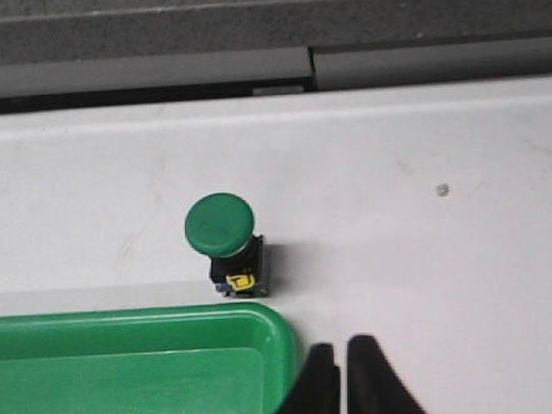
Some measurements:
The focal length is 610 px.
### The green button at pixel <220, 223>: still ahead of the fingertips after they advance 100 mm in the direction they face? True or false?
True.

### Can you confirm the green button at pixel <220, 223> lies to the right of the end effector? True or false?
False.

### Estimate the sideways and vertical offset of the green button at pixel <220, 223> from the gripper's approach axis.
68 mm to the left, 48 mm down.

